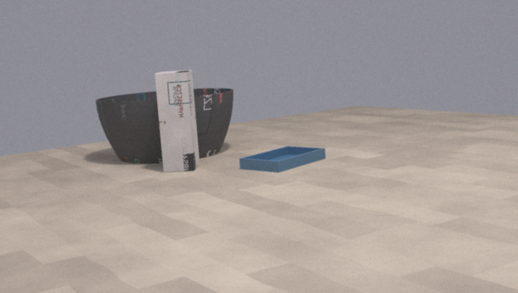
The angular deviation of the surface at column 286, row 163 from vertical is 0 degrees.
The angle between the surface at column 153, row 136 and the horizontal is 72 degrees.
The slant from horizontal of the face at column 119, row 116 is 82 degrees.
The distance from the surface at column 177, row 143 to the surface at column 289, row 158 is 10.4 cm.
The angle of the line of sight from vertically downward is 81 degrees.
